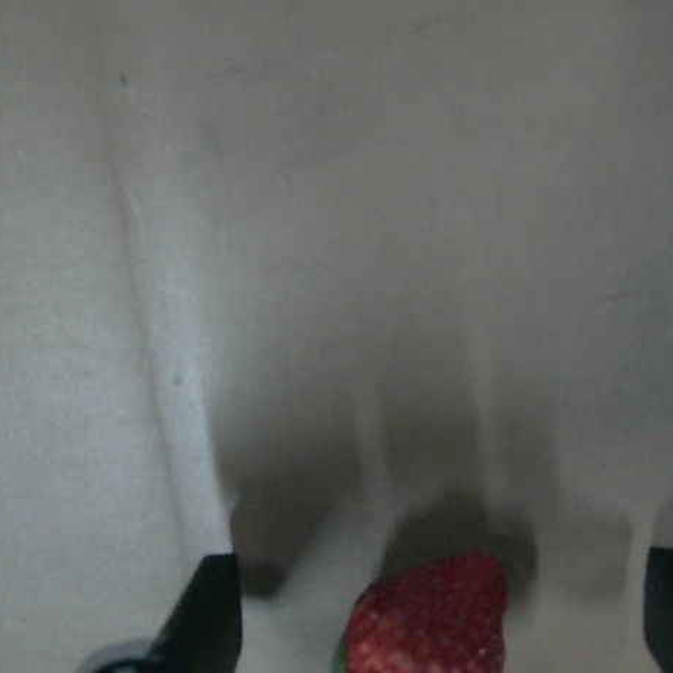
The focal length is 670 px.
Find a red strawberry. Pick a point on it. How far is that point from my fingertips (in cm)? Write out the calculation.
Where the fingertips would meet: at (438, 569), depth ≈ 16.0 cm
Red strawberry: at (432, 618), depth ≈ 12.0 cm
Forward = object depth - fingertip depth = 12.0 - 16.0 = -4.0 cm
Right of the fingertips ≈ -0.4 cm
Down from the fingertips ≈ -0.6 cm
Straight-line distance = √(forward² + right² + down²) = √((-4.0)² + (-0.4)² + (-0.6)²) = 4.1 cm
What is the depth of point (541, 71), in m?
0.12
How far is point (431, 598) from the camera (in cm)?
12.3
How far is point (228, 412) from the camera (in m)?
0.14
